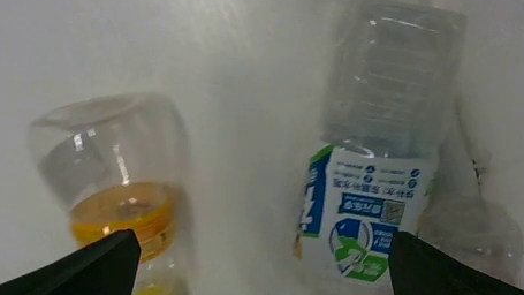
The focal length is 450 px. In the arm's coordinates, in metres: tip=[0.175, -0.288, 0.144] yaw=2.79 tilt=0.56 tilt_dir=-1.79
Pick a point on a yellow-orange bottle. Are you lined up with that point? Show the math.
Yellow-orange bottle: pixel (103, 151)
Going straight down, the gripper lands at: (286, 148)
Offset right in the image ≈ -0.113 m
Offset up in the image ≈ -0.001 m
Image right, in the arm's axes = (cos(yaw), sin(yaw)) = (cos(2.79), sin(2.79)) = (-0.939, 0.344)
Image up, in the arm's axes = (-sin(yaw), cos(yaw)) = (-0.344, -0.939)
Move = offset right · image right + offset up · image up = -0.113 · (-0.939, 0.344) + (-0.001) · (-0.344, -0.939) = (0.106, -0.038) m
New position = tip + move = (0.175, -0.288) + (0.106, -0.038) = (0.281, -0.326) m
Distance to move = √(0.106² + (-0.038)²) = 0.113 m
Lined up (within 0.02 m)? 0.113 ≥ 0.02, so no
